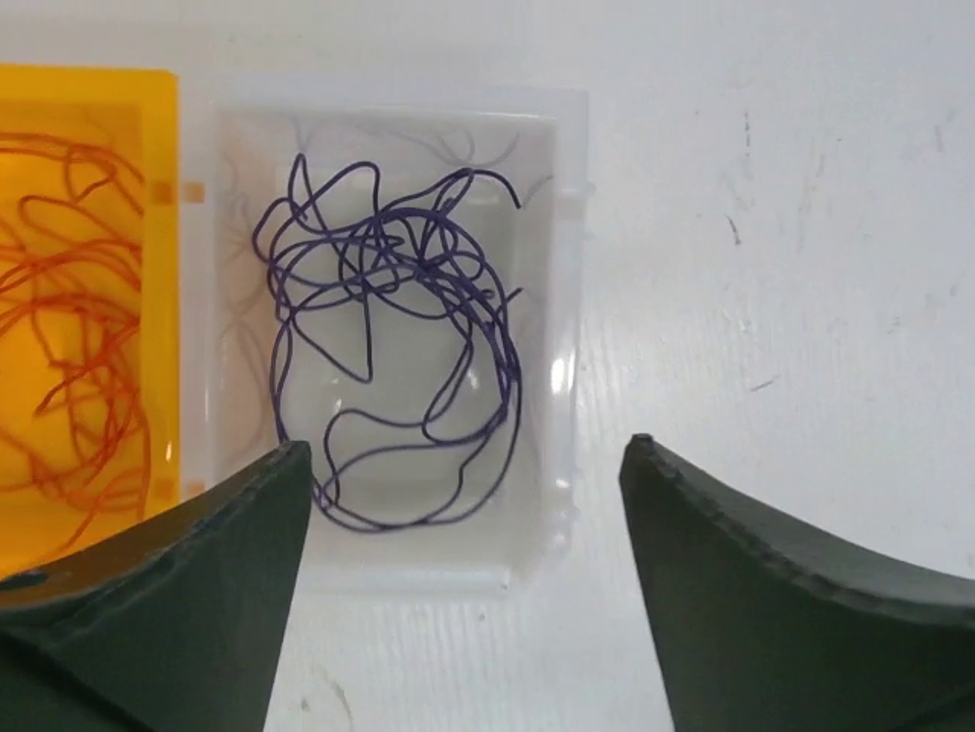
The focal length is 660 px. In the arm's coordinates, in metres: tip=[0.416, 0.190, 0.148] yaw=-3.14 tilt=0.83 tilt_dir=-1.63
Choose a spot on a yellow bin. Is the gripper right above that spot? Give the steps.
Yellow bin: pixel (2, 221)
Where the gripper would land: (442, 388)
Gap right in the picture: about -0.170 m
Gap up in the picture: about 0.066 m
Picture right, in the arm's axes = (cos(yaw), sin(yaw)) = (cos(-3.14), sin(-3.14)) = (-1.000, -0.002)
Picture up, in the arm's axes = (-sin(yaw), cos(yaw)) = (0.002, -1.000)
Move = gap right * picture right + gap up * picture up = -0.170 * (-1.000, -0.002) + 0.066 * (0.002, -1.000) = (0.170, -0.066) m
Target = tip + move = (0.416, 0.190) + (0.170, -0.066) = (0.586, 0.124) m
Length of the move = sqrt(0.170^2 + (-0.066)^2) = 0.182 m
Lined up (within 0.02 m)? 0.182 >= 0.02, so no
